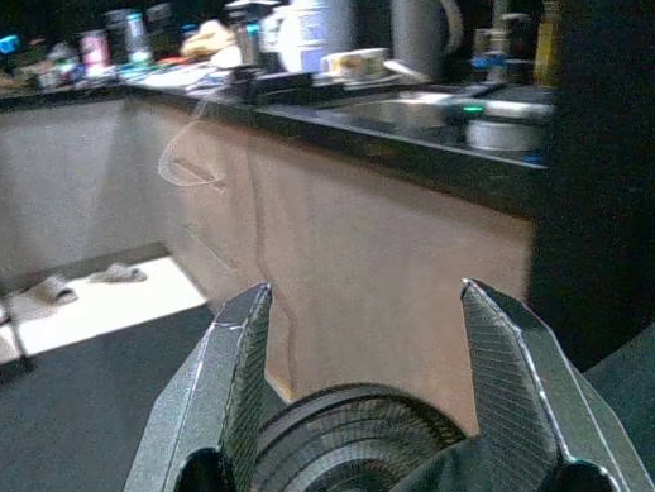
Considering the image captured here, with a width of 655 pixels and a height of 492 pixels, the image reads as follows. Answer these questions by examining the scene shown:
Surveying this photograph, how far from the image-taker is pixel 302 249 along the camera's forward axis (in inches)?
41.28

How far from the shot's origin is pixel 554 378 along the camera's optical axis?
0.258ft

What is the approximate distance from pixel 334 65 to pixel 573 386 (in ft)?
3.965

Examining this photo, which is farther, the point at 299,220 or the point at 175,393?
the point at 299,220

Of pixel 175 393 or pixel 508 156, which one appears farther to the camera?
pixel 508 156

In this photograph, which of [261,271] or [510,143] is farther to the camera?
[261,271]

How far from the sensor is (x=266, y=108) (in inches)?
40.31

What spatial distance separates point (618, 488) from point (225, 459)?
1.92 inches

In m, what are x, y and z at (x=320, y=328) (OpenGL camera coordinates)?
(-0.016, -0.166, -1.043)

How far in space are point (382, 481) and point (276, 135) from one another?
0.684 metres

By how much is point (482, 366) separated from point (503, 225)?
50.8cm

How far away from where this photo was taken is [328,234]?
37.34 inches

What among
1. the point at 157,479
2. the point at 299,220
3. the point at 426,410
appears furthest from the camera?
the point at 299,220

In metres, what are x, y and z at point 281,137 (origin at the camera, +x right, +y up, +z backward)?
(-0.091, 0.211, -0.994)

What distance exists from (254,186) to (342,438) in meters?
0.773

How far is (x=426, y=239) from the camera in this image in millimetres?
704

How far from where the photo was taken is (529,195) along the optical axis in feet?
1.779

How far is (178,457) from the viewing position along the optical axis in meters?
0.065

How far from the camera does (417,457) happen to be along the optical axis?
544mm

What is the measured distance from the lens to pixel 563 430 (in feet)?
0.234

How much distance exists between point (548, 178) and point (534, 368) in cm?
44.7

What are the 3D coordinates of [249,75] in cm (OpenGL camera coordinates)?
(-16.6, 36.1, -107.7)

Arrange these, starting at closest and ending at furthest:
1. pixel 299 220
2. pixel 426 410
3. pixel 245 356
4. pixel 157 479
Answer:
pixel 157 479 < pixel 245 356 < pixel 426 410 < pixel 299 220
